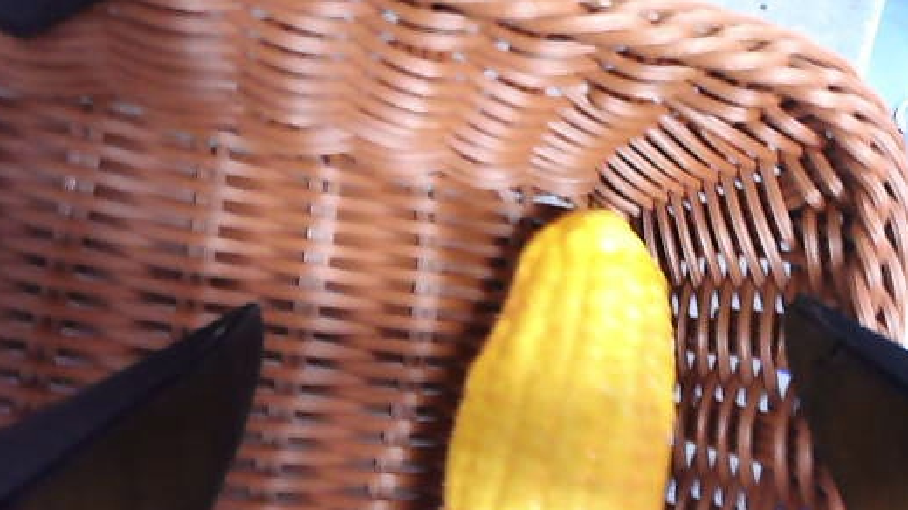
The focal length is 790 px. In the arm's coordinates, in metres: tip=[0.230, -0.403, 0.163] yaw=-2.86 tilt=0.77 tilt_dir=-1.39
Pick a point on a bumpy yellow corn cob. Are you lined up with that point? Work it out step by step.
Bumpy yellow corn cob: pixel (563, 416)
Where the gripper would land, going straight down: (508, 361)
Gap right in the image ≈ 0.011 m
Gap up in the image ≈ -0.010 m
Image right, in the arm's axes = (cos(yaw), sin(yaw)) = (cos(-2.86), sin(-2.86)) = (-0.961, -0.278)
Image up, in the arm's axes = (-sin(yaw), cos(yaw)) = (0.278, -0.961)
Move = gap right · image right + gap up · image up = 0.011 · (-0.961, -0.278) + (-0.010) · (0.278, -0.961) = (-0.013, 0.007) m
Target = tip + move = (0.230, -0.403) + (-0.013, 0.007) = (0.217, -0.396) m
Length of the move = √((-0.013)² + 0.007²) = 0.015 m
Lined up (within 0.02 m)? 0.015 < 0.02, so yes
